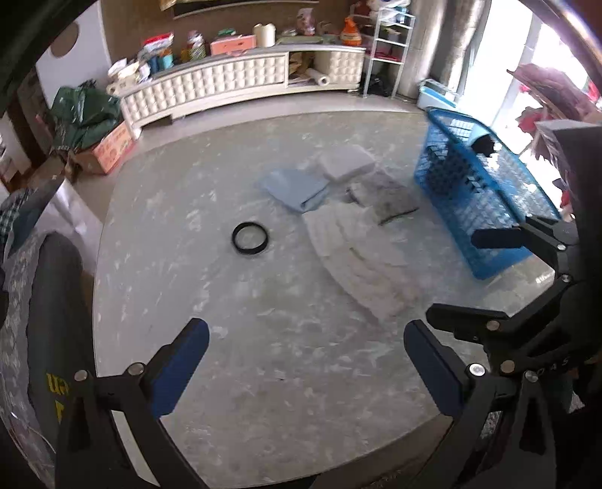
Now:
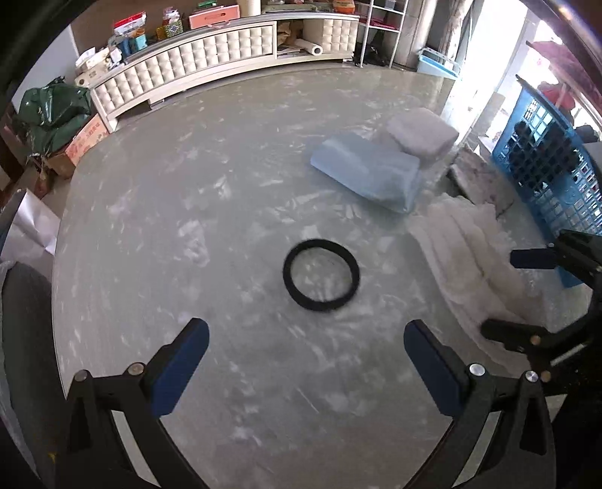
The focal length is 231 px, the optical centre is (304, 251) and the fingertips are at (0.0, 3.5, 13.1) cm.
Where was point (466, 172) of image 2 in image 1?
[368, 188]
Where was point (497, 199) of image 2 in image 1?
[392, 206]
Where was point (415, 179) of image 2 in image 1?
[318, 193]
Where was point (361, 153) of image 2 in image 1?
[292, 178]
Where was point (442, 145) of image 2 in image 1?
[352, 171]
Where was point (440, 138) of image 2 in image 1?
[352, 167]
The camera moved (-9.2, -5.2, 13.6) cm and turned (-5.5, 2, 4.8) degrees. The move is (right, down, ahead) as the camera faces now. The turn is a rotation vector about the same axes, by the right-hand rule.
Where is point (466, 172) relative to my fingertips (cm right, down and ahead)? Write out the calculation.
In image 1: (368, 188)
Lens distortion: too large to triangulate
Depth by eye ≈ 18.5 cm
Right of the camera ≈ 16.7 cm
Down from the camera ≈ -8.2 cm
From the fingertips = (right, down, depth) − fingertips = (16.7, -8.2, 18.5) − (0.0, 3.5, 13.1) = (16.7, -11.7, 5.4) cm
Between the fingers? no
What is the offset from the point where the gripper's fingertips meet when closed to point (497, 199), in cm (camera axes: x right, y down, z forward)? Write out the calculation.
In image 1: (392, 206)
Lens distortion: too large to triangulate
Depth by eye ≈ 17.5 cm
Right of the camera ≈ 20.4 cm
Down from the camera ≈ -5.5 cm
From the fingertips = (right, down, depth) − fingertips = (20.4, -5.5, 17.5) − (0.0, 3.5, 13.1) = (20.4, -9.0, 4.4) cm
Between the fingers? no
